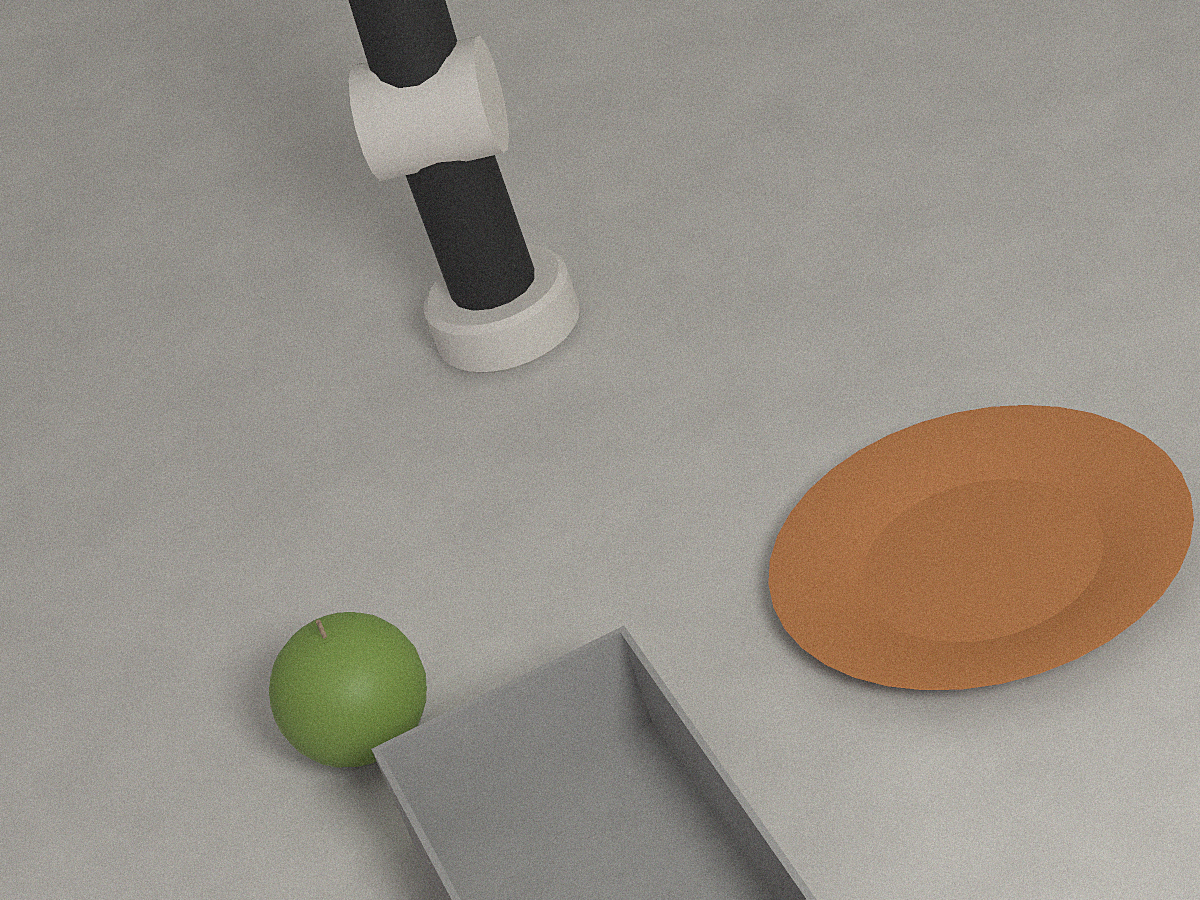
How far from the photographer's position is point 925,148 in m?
1.723

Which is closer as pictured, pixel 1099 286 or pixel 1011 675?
pixel 1011 675

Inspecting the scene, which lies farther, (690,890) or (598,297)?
(598,297)

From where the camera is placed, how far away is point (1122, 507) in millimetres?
1403

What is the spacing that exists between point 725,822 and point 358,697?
19.5cm

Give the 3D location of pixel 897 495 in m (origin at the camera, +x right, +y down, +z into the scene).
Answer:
(0.153, 0.023, 1.460)

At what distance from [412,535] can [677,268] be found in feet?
0.833

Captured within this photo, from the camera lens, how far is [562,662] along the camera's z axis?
4.411 ft

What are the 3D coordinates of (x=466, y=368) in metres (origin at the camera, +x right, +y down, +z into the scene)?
(-0.078, -0.048, 1.662)

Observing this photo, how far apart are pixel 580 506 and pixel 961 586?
9.36 inches

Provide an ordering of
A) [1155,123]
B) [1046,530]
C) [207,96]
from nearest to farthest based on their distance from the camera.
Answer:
[1046,530] → [1155,123] → [207,96]

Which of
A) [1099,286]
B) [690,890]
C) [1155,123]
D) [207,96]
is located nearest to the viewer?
[690,890]

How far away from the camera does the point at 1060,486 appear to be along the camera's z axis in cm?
143.5

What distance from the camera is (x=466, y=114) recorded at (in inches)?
61.55

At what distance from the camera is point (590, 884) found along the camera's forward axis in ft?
4.291

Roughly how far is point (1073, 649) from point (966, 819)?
0.102 m

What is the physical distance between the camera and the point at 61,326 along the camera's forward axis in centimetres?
183.7

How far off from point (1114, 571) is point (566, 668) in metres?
0.268

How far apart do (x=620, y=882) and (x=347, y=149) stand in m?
0.754

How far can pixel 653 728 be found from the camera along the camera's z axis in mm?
1379

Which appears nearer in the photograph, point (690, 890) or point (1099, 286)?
point (690, 890)

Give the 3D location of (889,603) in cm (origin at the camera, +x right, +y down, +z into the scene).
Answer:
(14.3, 7.6, 140.2)

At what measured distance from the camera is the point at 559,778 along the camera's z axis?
1.369 metres
